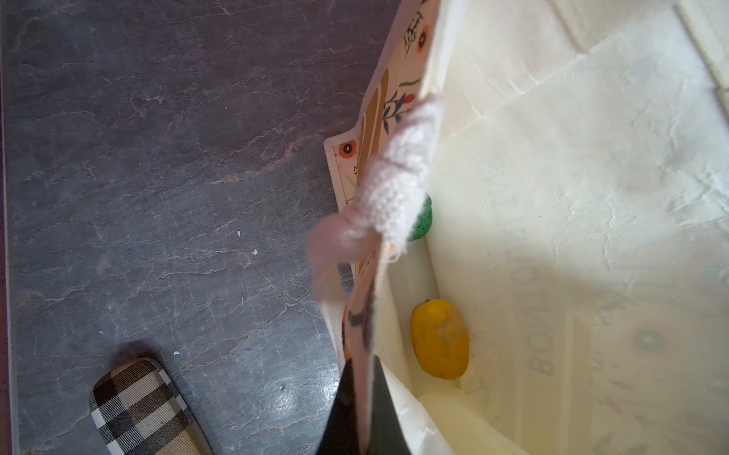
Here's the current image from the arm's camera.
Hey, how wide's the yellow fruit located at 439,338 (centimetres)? 6.3 cm.
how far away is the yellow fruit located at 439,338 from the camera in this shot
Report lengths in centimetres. 27.8 cm.
